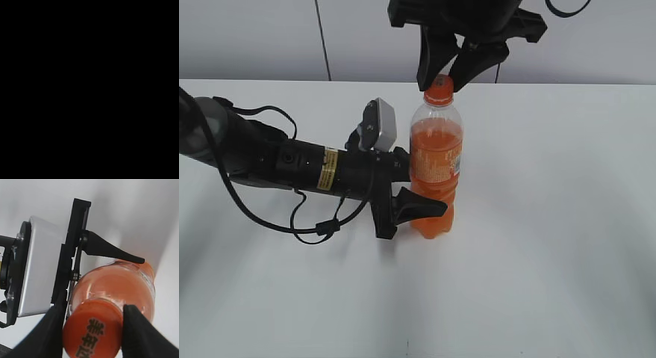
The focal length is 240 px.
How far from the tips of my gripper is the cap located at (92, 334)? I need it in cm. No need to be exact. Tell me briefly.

I'd put it at 1 centimeter.

